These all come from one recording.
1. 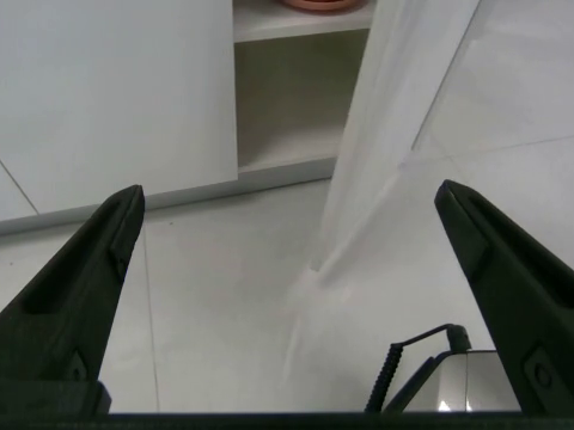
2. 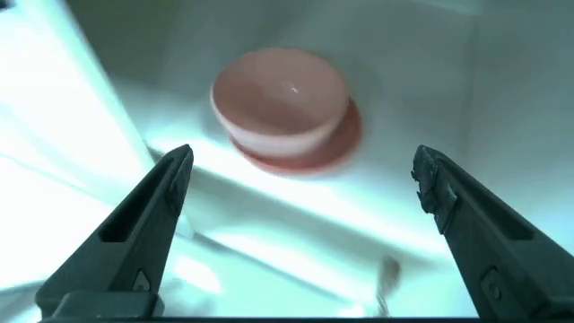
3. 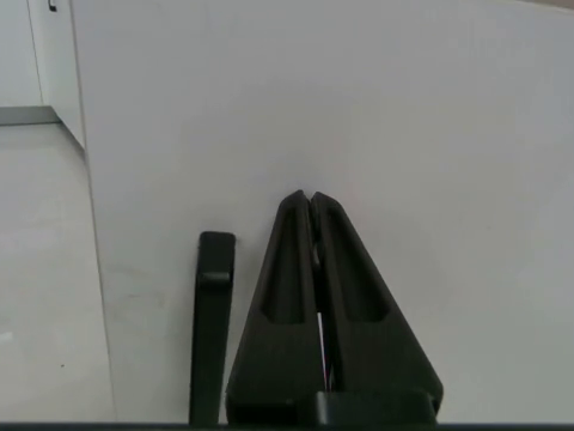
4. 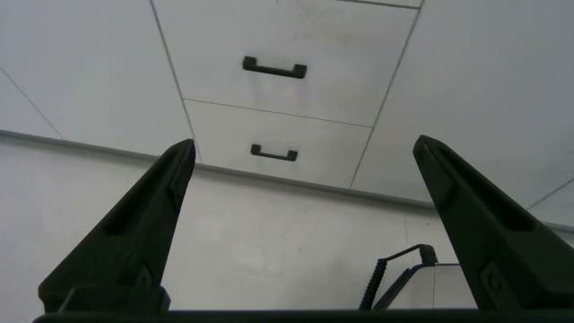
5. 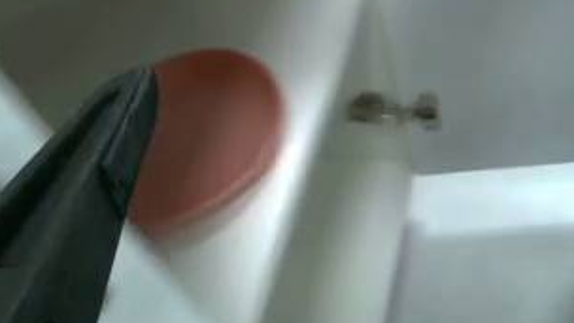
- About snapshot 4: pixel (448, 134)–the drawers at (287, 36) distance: 33.1 centimetres.
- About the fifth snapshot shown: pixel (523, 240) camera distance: 80.5 centimetres.
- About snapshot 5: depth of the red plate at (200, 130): 44.9 centimetres.
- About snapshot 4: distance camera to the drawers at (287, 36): 41.8 centimetres.
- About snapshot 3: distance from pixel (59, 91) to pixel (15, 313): 116.4 centimetres.
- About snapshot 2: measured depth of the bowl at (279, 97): 33.5 centimetres.
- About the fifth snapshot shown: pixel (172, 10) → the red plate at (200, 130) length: 24.3 centimetres.
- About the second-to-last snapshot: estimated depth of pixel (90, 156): 87.8 centimetres.
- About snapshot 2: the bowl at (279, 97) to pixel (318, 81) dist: 4.9 centimetres.
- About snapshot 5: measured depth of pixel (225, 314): 37.7 centimetres.
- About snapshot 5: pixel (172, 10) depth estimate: 64.3 centimetres.
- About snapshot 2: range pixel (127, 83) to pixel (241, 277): 45.6 centimetres.
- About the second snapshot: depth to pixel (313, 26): 46.7 centimetres.
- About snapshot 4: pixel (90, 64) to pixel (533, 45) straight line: 70.0 centimetres.
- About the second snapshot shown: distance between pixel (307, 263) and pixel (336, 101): 35.4 centimetres.
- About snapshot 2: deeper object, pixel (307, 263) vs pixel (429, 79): Pixel (307, 263).
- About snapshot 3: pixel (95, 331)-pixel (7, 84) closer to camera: Pixel (95, 331).
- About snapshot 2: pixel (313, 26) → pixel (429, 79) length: 19.4 centimetres.
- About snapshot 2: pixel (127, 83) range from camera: 39.8 centimetres.
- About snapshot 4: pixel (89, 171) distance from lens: 84.4 centimetres.
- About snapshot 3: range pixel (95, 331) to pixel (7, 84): 141.5 centimetres.
